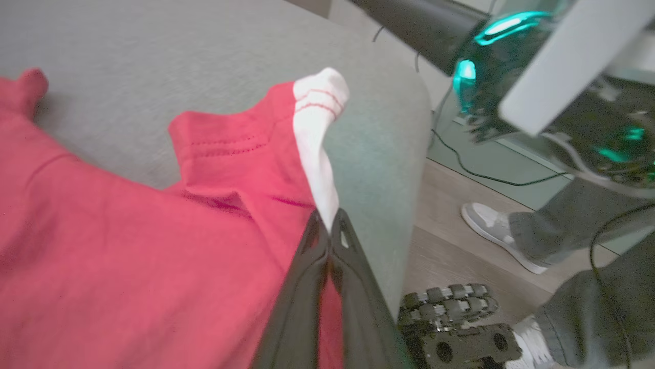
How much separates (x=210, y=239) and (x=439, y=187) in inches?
35.33

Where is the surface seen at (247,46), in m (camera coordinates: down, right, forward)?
(-0.173, -0.092, 0.285)

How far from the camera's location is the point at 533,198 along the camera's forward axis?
3.203 ft

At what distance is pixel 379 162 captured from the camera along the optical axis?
239 millimetres

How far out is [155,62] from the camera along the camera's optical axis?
0.214 m

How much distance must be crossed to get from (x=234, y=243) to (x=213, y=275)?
0.019 meters

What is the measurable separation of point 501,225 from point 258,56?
837 mm

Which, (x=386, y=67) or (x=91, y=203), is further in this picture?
(x=386, y=67)

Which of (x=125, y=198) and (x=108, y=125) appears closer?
(x=125, y=198)

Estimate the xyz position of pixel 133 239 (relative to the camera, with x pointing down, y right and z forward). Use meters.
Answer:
(0.021, -0.095, 0.120)

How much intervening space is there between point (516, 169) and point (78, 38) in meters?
1.179

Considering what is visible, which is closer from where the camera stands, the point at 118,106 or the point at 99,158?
the point at 99,158

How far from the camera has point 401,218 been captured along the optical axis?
0.210 meters

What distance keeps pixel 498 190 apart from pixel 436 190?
12.85 inches

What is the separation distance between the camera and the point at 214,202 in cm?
13.7

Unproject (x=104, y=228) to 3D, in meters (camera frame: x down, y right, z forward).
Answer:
(0.016, -0.109, 0.118)

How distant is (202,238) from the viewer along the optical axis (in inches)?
5.09

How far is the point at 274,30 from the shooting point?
339mm

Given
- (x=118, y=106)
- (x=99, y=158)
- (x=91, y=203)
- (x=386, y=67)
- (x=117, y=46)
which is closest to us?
(x=91, y=203)

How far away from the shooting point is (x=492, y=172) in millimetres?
940

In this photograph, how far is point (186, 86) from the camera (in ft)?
0.677

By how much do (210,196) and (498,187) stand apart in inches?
44.32

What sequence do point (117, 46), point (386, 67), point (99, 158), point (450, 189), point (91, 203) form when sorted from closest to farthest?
point (91, 203), point (99, 158), point (117, 46), point (386, 67), point (450, 189)
